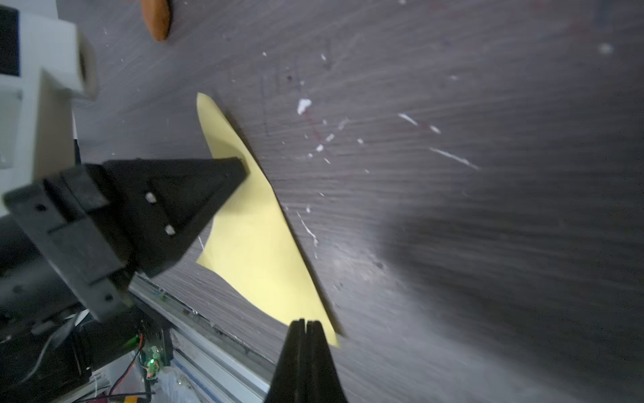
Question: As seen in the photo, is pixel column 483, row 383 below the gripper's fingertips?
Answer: yes

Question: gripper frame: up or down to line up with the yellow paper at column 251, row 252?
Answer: down

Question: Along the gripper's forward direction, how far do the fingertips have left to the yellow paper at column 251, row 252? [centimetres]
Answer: approx. 8.8 centimetres

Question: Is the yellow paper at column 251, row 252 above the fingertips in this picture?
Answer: yes

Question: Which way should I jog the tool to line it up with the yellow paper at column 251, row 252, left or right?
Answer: left

